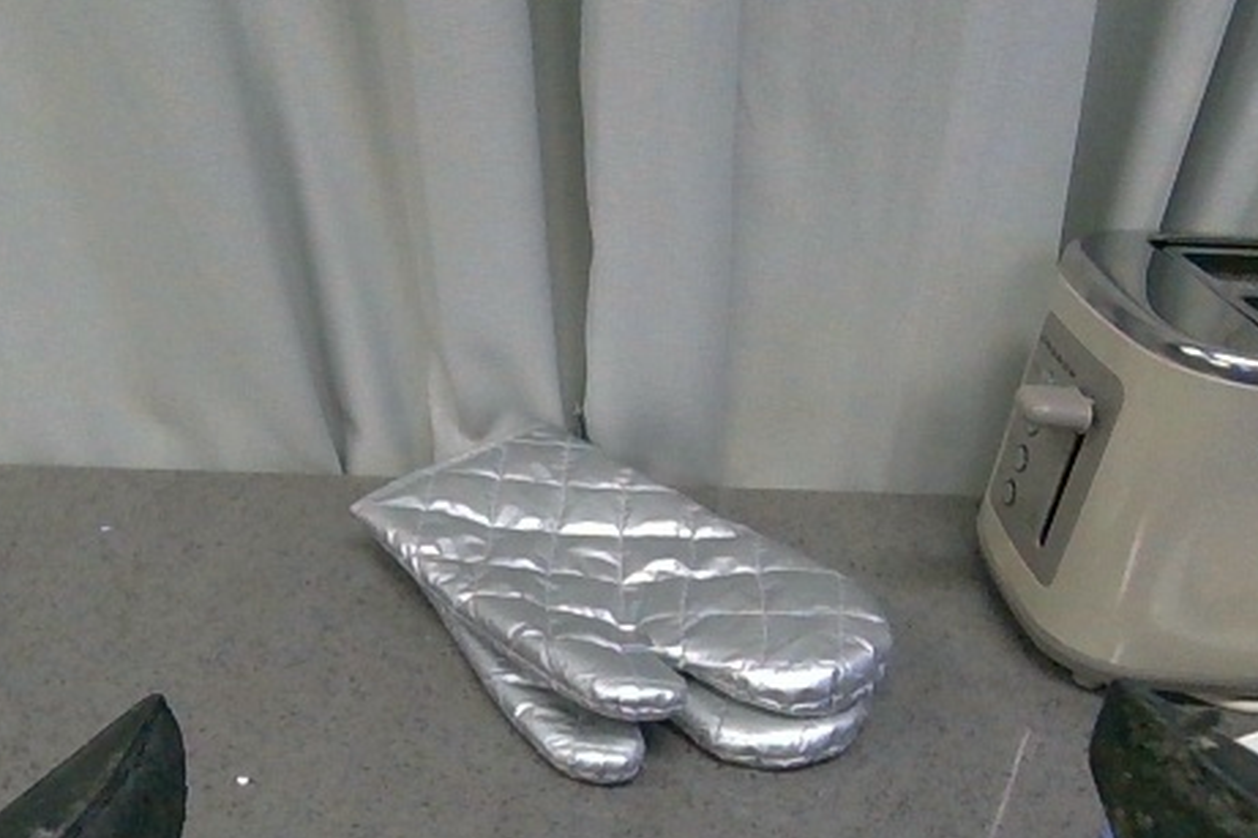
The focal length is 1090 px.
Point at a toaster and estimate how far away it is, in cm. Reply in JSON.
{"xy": [1188, 517], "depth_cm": 46.9}
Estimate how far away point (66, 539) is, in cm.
62.6
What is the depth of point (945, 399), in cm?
65.3
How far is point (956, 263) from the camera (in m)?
0.606
